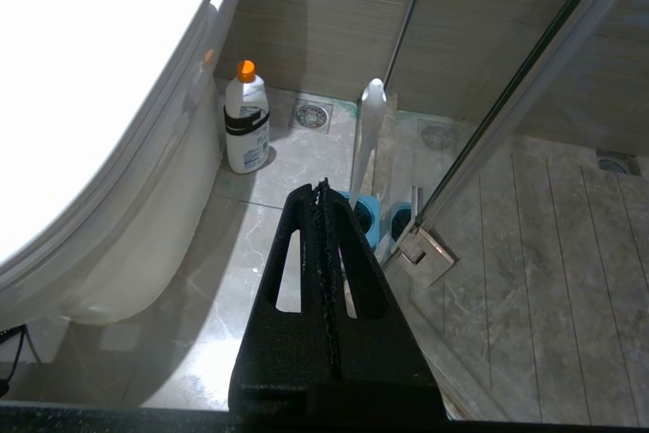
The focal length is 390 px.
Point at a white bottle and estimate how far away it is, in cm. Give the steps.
Pixel: (246, 122)
Endpoints: (223, 116), (269, 116)
Apparent size = 269 - 223 = 46 px
Actual size ~ 8.5 cm
Depth = focal length * actual size / apparent size = 390 * 8.5 / 46 = 72.1 cm
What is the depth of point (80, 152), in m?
0.342
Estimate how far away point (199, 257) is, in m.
0.739
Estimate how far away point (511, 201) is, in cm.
32.8
